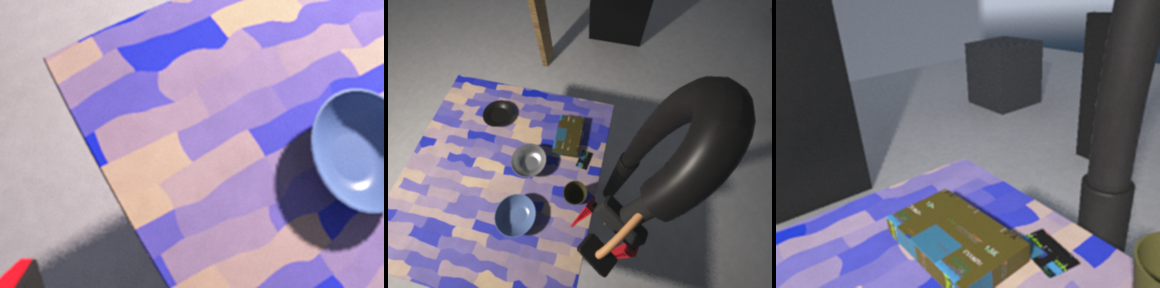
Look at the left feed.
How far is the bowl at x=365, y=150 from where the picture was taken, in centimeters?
Estimated at 51.3 cm.
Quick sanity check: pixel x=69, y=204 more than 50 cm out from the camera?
Yes.
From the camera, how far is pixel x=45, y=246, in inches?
Roughly 46.7 in from the viewpoint.
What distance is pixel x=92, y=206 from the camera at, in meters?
The depth is 1.240 m.
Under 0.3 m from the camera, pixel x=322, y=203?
No.
